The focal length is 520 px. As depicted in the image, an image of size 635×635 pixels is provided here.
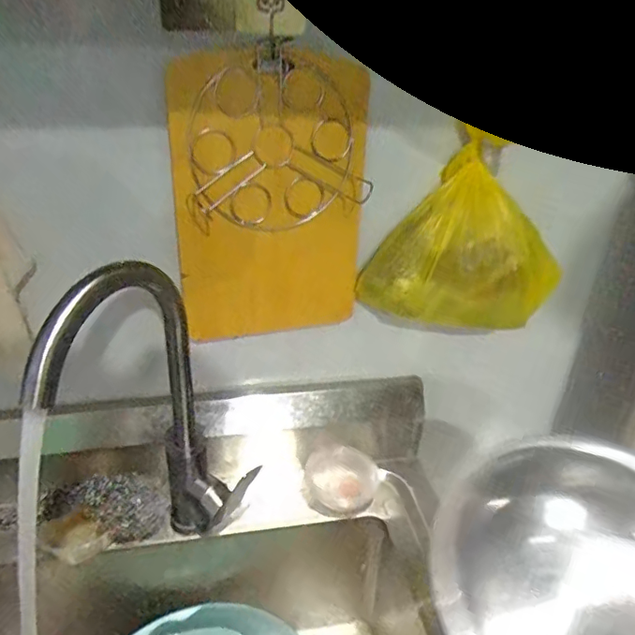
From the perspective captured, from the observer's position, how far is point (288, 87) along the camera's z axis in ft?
1.587

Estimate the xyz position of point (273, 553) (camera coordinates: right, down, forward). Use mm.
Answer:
(-61, 321, 710)

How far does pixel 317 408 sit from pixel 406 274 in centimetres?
21.1

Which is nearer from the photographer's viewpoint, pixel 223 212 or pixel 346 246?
pixel 223 212

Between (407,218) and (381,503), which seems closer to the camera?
(407,218)

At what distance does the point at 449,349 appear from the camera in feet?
2.263

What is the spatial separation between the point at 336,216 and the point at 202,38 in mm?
202

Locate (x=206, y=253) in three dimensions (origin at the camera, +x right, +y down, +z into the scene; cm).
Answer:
(-11.0, -6.3, 51.6)

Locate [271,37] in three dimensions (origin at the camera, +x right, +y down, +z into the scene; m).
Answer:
(-0.041, -0.250, 0.465)

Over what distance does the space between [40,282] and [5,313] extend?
0.046 meters

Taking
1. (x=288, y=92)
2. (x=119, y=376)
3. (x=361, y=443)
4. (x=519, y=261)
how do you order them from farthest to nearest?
1. (x=361, y=443)
2. (x=119, y=376)
3. (x=519, y=261)
4. (x=288, y=92)

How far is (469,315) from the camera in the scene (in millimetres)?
558

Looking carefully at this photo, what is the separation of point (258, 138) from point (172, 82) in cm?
8.7

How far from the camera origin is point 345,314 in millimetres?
597

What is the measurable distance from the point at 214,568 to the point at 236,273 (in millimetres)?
408

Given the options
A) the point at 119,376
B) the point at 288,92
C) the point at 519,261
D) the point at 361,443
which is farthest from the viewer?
the point at 361,443

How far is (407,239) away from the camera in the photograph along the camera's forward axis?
54.2cm

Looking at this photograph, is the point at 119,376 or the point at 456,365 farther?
the point at 456,365

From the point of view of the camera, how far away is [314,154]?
0.509 metres

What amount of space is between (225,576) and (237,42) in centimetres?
63.3

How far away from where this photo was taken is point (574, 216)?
62.9 centimetres

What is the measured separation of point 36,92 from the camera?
0.507 m

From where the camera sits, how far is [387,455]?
67.2 cm
